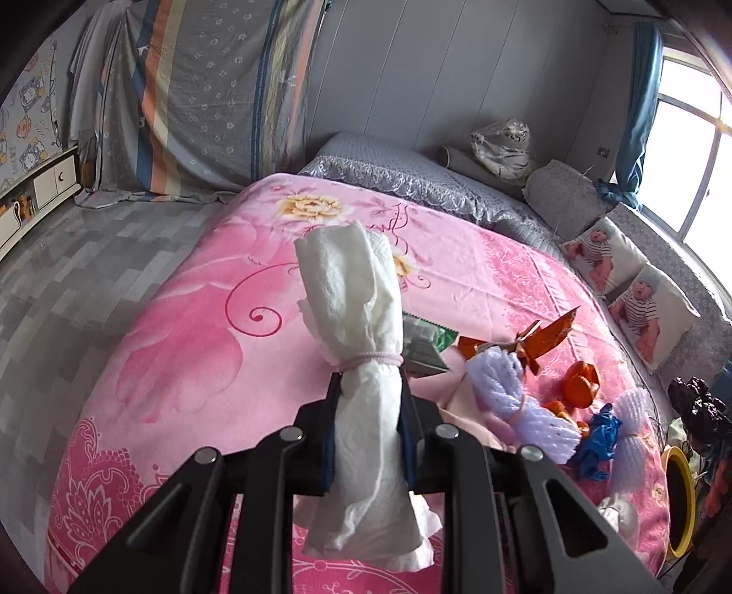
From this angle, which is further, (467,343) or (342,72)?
(342,72)

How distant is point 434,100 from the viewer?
162.6 cm

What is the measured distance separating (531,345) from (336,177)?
1140mm

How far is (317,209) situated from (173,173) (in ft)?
5.774

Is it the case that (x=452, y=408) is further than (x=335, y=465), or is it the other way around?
(x=452, y=408)

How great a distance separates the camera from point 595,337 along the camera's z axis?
36.1 cm

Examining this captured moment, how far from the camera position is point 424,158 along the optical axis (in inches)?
68.00

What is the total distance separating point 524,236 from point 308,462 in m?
1.300

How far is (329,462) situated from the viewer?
73 millimetres

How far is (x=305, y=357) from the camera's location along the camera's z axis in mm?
219

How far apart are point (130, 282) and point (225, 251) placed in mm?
1077

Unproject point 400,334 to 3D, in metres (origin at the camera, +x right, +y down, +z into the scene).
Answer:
(0.014, 0.010, 0.117)

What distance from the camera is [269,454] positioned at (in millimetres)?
68

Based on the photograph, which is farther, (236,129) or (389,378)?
(236,129)

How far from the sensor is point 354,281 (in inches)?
4.83

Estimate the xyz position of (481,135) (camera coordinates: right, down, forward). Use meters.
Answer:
(0.810, -1.237, 1.588)

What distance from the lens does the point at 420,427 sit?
0.276 feet

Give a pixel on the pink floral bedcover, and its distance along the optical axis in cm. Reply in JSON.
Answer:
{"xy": [183, 329], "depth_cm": 20.1}
